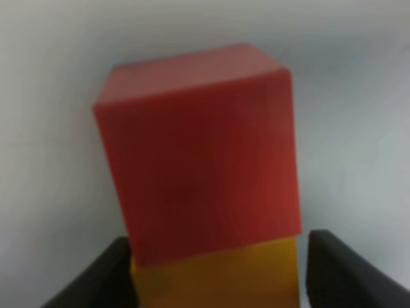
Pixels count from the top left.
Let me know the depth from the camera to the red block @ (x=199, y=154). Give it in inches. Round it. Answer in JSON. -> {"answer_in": 3}
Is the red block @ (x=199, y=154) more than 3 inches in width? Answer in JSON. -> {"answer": false}
